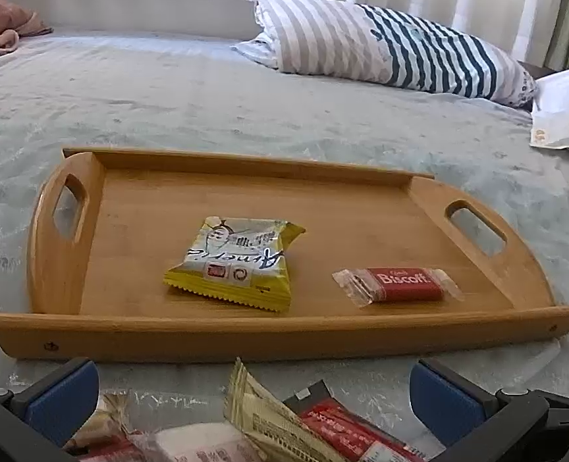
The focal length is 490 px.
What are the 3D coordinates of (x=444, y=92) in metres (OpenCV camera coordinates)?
(0.461, -0.399, 1.326)

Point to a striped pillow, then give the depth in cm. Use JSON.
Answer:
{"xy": [386, 49], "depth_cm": 126.2}

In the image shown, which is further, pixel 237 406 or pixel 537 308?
pixel 537 308

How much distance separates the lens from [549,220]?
1.667 ft

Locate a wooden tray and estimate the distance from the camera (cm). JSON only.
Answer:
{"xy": [281, 335], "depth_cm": 24.4}

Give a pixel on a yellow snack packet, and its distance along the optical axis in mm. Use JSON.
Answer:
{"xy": [238, 263], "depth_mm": 293}

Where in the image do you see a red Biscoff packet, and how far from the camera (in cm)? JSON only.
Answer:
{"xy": [400, 284], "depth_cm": 31.7}

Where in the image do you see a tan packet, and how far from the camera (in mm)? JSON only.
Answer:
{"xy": [288, 434], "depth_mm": 164}

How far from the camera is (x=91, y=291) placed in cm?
26.8

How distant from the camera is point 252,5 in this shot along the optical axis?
5.165 ft

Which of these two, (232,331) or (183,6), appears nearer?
(232,331)

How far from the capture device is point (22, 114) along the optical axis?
0.563 m

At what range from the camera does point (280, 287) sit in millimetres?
283

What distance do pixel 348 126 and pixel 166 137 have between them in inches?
12.93

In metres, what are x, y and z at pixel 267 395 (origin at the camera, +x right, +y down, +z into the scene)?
(-0.006, 0.061, 0.176)

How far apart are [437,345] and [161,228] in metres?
0.206

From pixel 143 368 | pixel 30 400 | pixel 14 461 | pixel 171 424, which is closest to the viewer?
pixel 14 461

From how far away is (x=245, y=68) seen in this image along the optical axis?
113.8 centimetres

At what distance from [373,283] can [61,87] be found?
2.105ft

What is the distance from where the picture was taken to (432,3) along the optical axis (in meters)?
1.639

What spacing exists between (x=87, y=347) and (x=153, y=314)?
49 mm

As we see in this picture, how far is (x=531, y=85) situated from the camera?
4.586 feet
